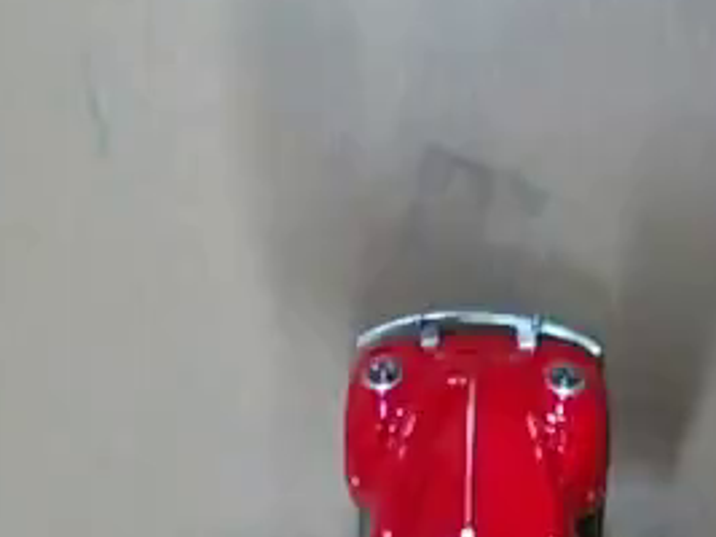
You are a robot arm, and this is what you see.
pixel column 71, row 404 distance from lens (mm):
212
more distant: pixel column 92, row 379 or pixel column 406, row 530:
pixel column 92, row 379
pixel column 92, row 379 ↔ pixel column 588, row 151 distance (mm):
104
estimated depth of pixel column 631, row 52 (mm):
177
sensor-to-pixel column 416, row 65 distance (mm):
186
